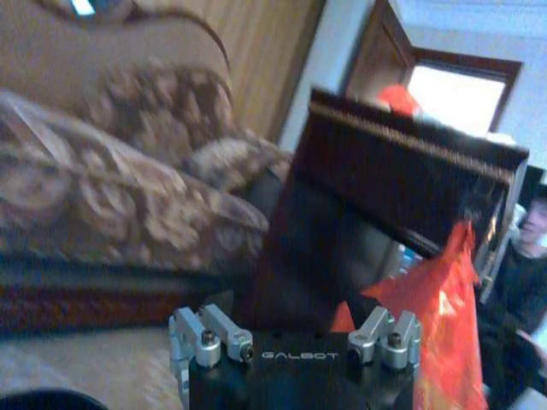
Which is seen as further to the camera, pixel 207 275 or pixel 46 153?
pixel 207 275

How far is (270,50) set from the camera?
9.749 ft

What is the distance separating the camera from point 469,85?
8.818 feet

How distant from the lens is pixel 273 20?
2.89 metres

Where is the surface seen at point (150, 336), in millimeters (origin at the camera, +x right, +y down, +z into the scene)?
(-470, 367, 1031)

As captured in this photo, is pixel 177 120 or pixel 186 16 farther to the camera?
pixel 186 16

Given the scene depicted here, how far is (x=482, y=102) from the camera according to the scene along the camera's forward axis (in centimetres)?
258.9

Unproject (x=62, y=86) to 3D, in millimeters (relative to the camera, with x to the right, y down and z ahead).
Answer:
(-954, -399, 1233)

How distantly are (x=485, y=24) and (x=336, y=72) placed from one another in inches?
57.72

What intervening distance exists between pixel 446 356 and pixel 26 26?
1.68m

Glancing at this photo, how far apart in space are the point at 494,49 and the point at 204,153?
109.58 inches

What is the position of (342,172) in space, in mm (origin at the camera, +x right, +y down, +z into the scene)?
(157, -60, 665)

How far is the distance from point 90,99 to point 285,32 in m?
2.32

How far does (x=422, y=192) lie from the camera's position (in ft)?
1.82

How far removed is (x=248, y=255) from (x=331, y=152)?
0.58m

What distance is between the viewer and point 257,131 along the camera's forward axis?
3.19 m

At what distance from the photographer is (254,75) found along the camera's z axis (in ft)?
9.60

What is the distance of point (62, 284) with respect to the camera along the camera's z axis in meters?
0.76

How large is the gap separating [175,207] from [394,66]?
267.3 cm

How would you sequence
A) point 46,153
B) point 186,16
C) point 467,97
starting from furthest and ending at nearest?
point 467,97 > point 186,16 > point 46,153

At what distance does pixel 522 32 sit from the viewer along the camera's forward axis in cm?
244.0

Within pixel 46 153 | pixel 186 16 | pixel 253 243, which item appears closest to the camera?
pixel 46 153

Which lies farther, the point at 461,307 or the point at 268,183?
the point at 268,183
